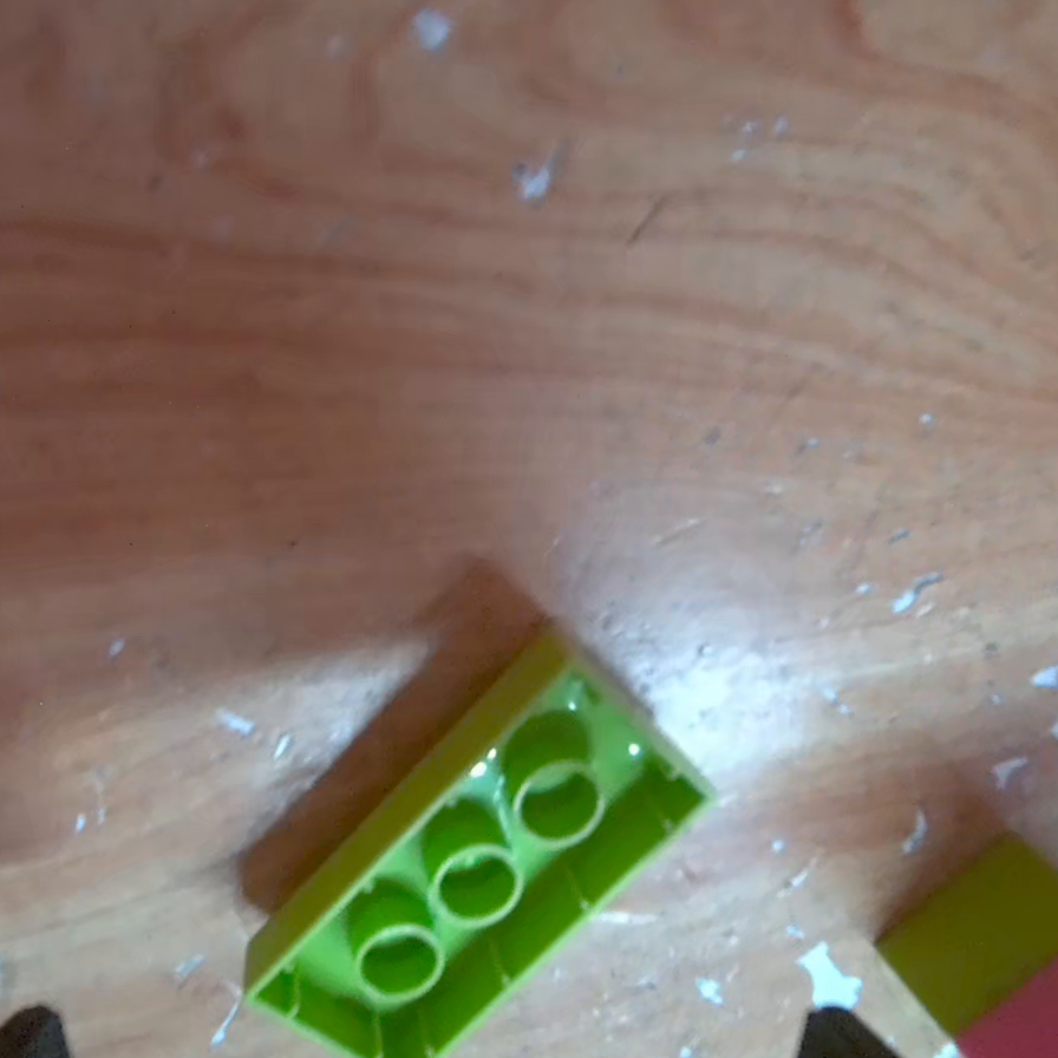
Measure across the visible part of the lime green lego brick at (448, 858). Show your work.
Real size ≈ 3.3 cm
Edge pixels: (386, 796), (547, 957)
Size in pixels = √((547 - 386)² + (957 - 796)²) = 228 px
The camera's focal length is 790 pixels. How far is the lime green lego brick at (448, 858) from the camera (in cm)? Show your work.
Depth = focal length · real size / size in pixels = 790 · 3.3 / 228 = 11.4 cm
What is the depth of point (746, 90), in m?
0.091
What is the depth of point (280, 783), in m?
0.114
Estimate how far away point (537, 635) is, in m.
0.110
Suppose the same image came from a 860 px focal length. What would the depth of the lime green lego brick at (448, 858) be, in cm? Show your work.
Depth = focal length · real size / size in pixels = 860 · 3.3 / 228 = 12.4 cm
